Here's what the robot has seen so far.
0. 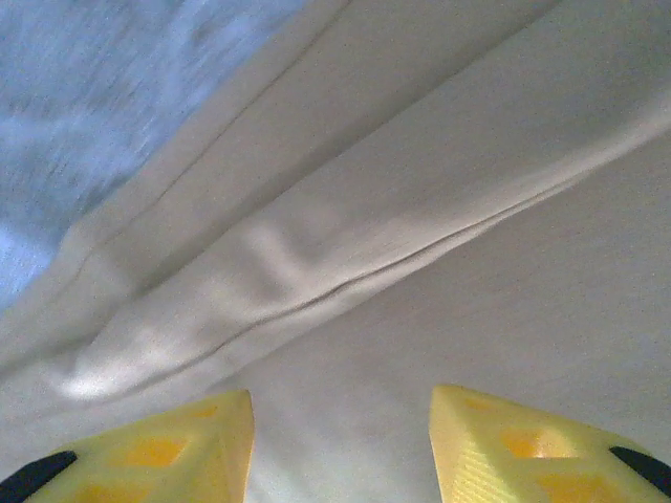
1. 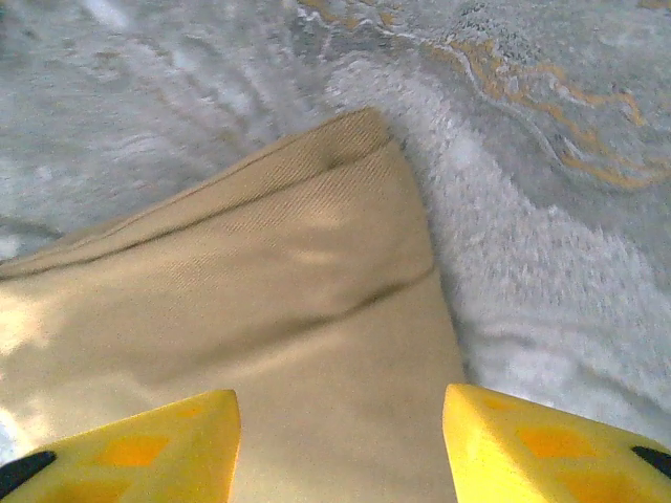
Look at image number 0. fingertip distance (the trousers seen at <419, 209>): 8 cm
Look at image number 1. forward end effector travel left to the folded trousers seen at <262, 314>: 8 cm
